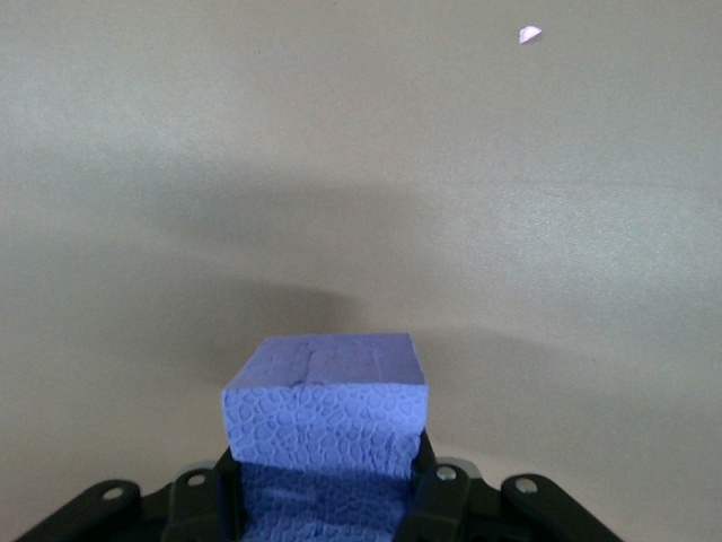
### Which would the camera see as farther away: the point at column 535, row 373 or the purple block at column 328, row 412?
The point at column 535, row 373, by depth.

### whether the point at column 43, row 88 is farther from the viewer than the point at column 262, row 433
yep

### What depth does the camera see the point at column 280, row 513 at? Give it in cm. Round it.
Maybe 12 cm.

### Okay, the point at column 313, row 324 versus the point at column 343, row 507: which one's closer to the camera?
Closer: the point at column 343, row 507

